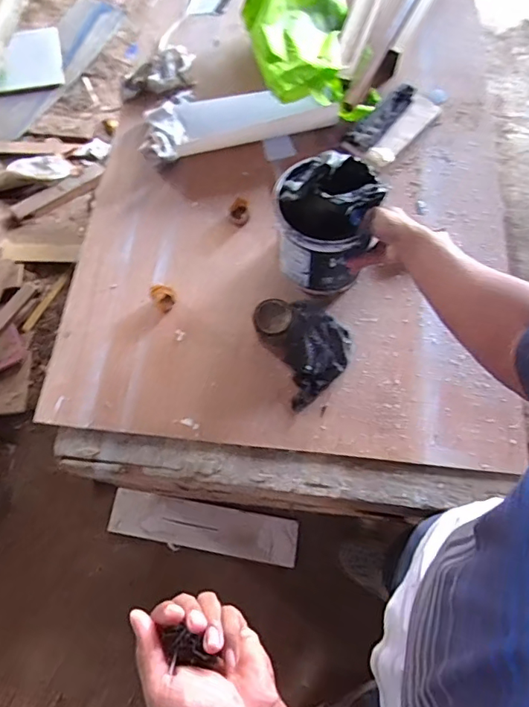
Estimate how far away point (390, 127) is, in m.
1.07
